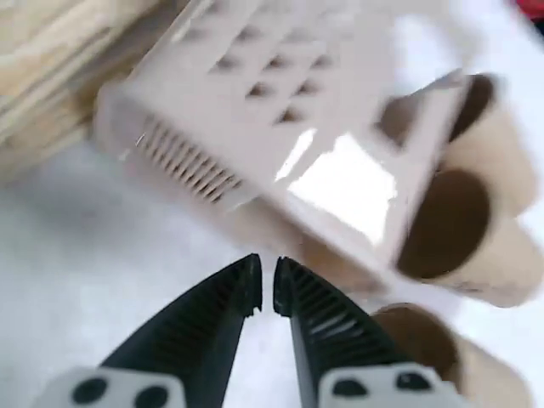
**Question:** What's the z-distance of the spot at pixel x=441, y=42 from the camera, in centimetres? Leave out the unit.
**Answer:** 34.0

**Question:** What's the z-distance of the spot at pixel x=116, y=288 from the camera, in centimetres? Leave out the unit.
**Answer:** 18.2

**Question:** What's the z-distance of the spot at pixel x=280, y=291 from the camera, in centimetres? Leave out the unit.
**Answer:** 12.4

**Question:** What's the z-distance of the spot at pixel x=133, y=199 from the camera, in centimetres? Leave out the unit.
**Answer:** 19.3

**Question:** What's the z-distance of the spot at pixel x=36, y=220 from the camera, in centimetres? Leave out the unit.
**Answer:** 17.2

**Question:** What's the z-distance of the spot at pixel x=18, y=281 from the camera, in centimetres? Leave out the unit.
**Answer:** 16.4

